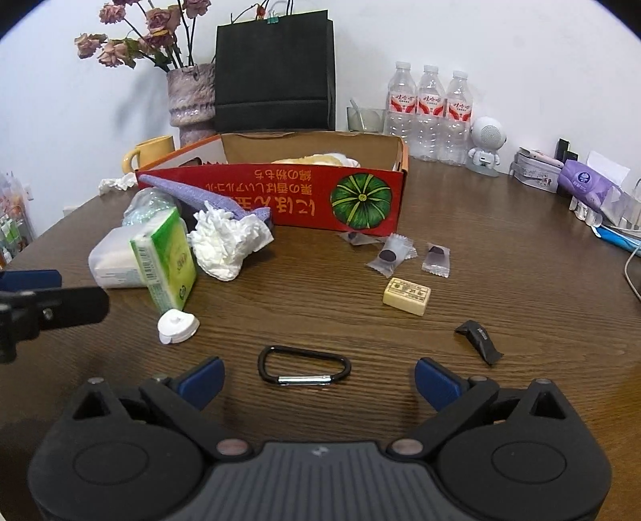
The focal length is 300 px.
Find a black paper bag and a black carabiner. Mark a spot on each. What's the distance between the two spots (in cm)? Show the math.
Black paper bag: pixel (275, 71), depth: about 48.1 cm
Black carabiner: pixel (319, 378), depth: about 16.2 cm
Gap in the image plane: about 49.9 cm
Depth gap = 48.1 - 16.2 = 31.9 cm
Total distance = sqrt(gap in the image plane^2 + depth gap^2) = sqrt(49.9^2 + 31.9^2) = 59.2 cm
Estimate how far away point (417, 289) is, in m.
0.210
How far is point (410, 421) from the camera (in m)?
0.143
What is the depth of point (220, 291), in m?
0.228
